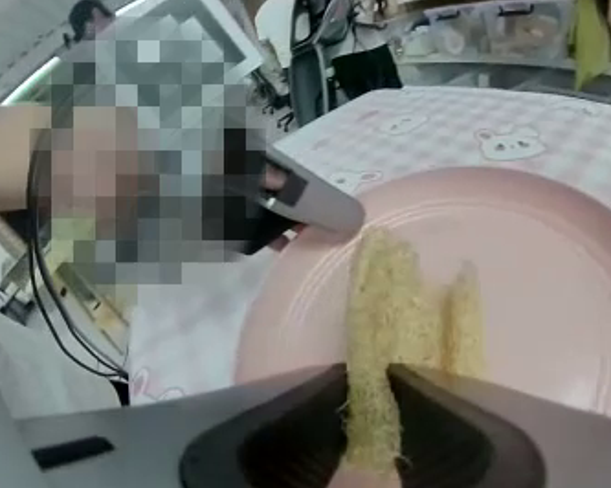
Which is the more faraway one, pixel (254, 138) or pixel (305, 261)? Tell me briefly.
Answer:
Pixel (305, 261), it's more distant.
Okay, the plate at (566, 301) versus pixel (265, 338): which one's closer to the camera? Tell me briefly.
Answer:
the plate at (566, 301)
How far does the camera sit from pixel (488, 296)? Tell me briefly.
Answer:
Pixel (488, 296) sits about 0.148 m away.
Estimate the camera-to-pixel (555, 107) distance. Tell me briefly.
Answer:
Looks like 0.257 m.
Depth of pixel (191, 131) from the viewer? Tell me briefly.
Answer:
It's roughly 0.121 m from the lens.
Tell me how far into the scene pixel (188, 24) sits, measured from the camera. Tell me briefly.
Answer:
That's 0.106 m.
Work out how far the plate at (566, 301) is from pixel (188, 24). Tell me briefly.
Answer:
The distance is about 0.250 m.
